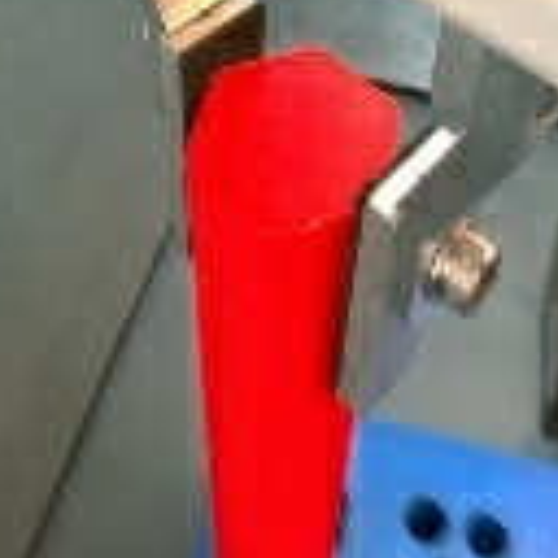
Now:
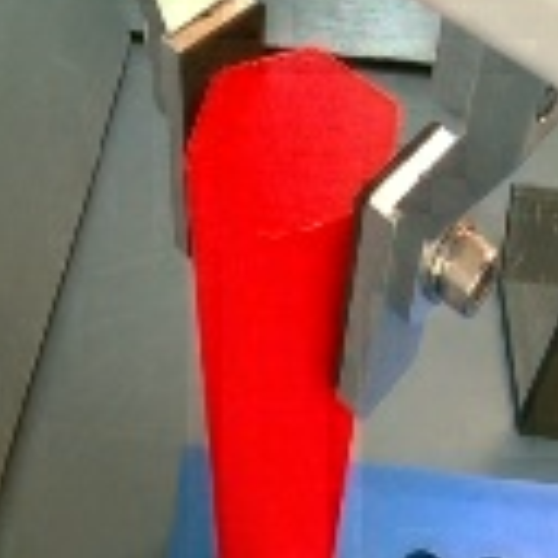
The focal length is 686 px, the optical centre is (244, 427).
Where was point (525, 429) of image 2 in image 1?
[551, 433]
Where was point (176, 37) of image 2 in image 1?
moved
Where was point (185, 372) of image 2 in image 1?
hidden
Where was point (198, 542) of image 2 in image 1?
hidden
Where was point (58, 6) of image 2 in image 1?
hidden
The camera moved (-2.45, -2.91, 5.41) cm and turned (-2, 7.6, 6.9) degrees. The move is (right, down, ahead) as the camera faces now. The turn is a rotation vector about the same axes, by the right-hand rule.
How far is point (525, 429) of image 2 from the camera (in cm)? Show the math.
Same point in image 1: (551, 433)
Lens distortion: small
With the camera's turn undone = (551, 433) rotated by (2, -7.6, -6.9) degrees = (445, 379)
Parallax in x = 445 - 525 = -80 px
Pixels from centre = 445 - 244 = 201 px
Depth = (focal length × move right - pixels from centre × move ahead) / parallax = (686 × (-2.45) - 201 × 5.41) / (-80) = (-1680.7 - 1087.41) / (-80) = -2768.11 / (-80) = 34.6 cm
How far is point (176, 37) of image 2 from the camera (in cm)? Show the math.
Same point in image 1: it moved, so can't triangulate
Estimated depth ≈ 13.4 cm
